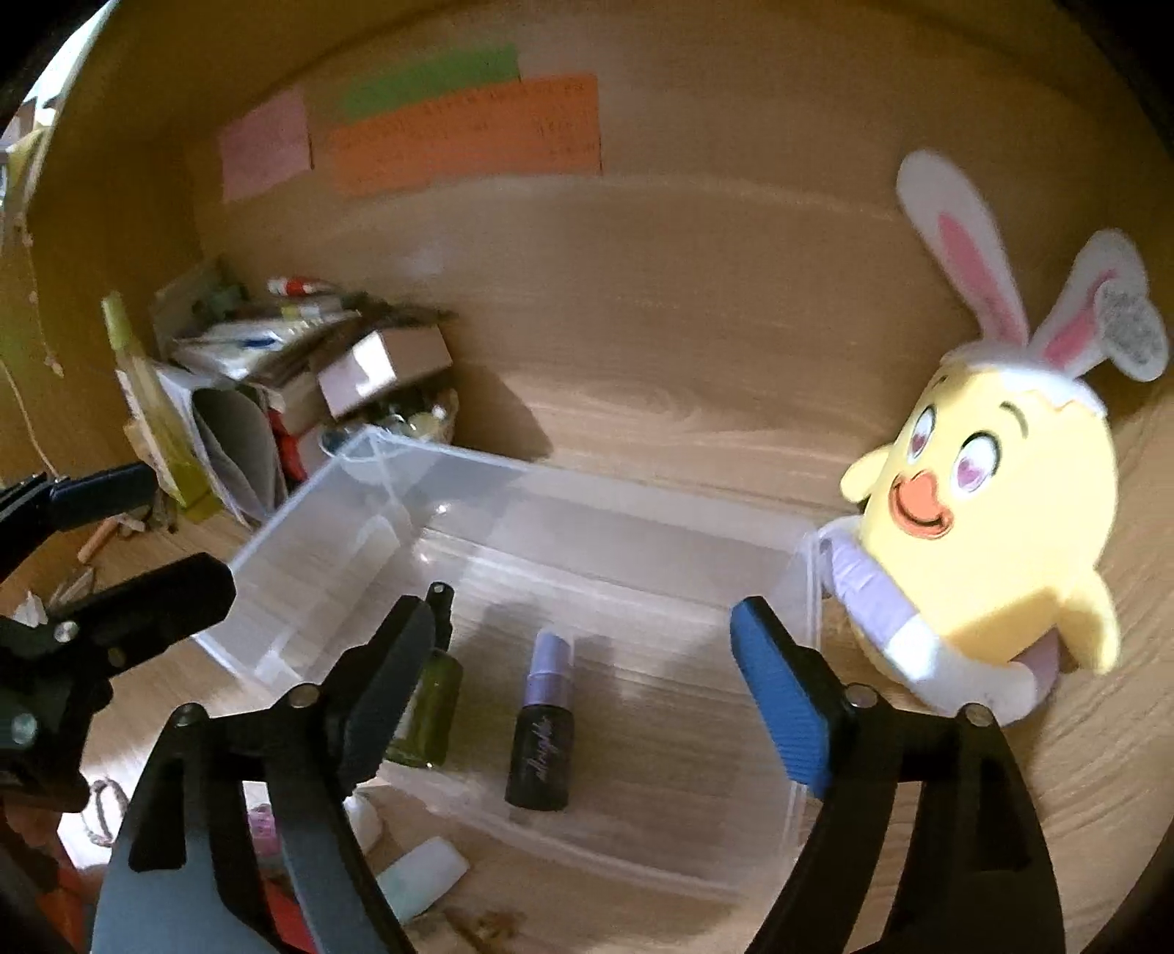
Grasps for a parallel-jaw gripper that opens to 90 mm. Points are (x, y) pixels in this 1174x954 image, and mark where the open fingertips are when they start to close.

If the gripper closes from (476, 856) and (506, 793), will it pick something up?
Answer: Yes

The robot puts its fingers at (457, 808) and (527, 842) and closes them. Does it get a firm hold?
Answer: No

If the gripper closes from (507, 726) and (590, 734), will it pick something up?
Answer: Yes

